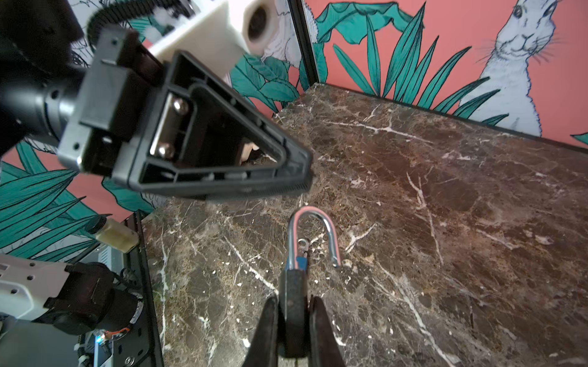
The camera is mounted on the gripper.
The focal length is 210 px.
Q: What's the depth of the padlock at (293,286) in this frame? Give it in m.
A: approximately 0.082m
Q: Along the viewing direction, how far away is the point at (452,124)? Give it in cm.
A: approximately 44.4cm
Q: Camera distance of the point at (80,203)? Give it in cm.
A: approximately 54.3cm
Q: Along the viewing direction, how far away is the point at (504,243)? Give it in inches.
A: approximately 11.5in
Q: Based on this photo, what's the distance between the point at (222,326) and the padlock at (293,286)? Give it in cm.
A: approximately 34.3cm
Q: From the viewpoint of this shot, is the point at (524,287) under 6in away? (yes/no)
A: no
